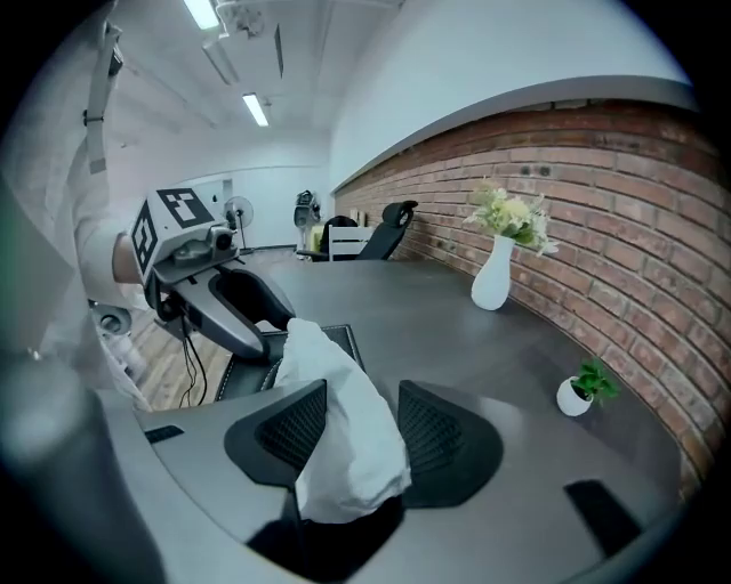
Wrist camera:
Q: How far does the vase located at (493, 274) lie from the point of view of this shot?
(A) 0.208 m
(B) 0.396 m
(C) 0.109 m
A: (B)
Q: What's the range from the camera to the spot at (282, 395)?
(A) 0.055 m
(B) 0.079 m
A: (B)
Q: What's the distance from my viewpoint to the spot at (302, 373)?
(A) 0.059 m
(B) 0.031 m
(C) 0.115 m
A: (C)
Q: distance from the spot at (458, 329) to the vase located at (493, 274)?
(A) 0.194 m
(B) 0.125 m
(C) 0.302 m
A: (A)
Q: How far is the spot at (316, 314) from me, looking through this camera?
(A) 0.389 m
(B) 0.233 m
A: (A)
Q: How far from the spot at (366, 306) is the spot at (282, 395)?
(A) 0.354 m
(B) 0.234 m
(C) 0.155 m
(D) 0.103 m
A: (A)
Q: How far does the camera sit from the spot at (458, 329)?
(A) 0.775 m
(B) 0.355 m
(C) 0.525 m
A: (B)
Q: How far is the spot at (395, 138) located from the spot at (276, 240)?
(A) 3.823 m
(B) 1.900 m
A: (A)
